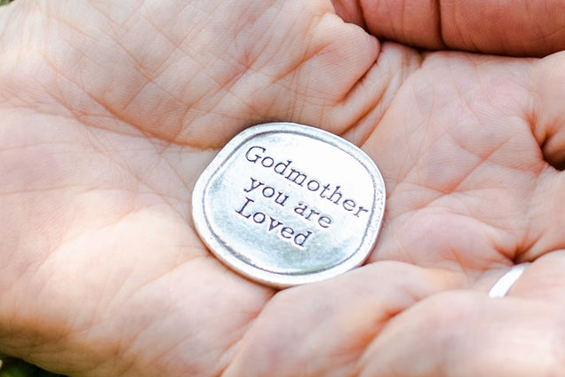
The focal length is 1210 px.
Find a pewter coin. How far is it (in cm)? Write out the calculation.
Location: (290, 204)
Edges: (192, 204), (384, 206)
Size in the image = √((384 − 192)² + (206 − 204)²) = 192 px
Actual size ≈ 3.3 cm
Distance from the camera = focal length × actual size ÷ size in the image = 1210 × 3.3 ÷ 192 = 20.8 cm
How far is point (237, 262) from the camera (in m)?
0.199
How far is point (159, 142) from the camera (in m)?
0.215
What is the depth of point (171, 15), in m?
0.213
